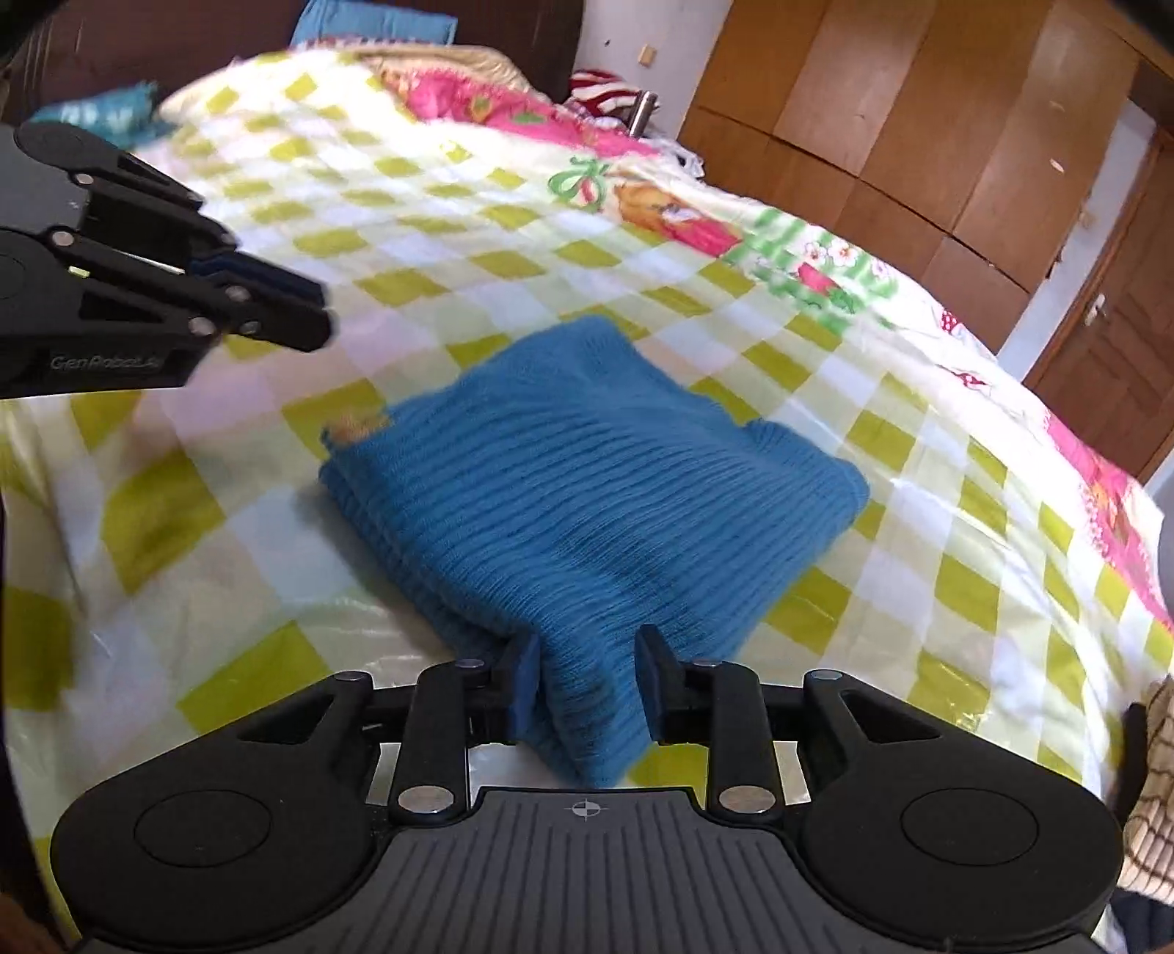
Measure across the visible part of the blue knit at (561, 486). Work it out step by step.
True size ≈ 13.2 cm
Endpoints: (450, 385), (737, 648)
Size in the image = sqrt((737 - 450)^2 + (648 - 385)^2) = 389 px
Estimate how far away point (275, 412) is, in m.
0.241
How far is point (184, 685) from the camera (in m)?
0.144
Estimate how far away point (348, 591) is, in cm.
19.2
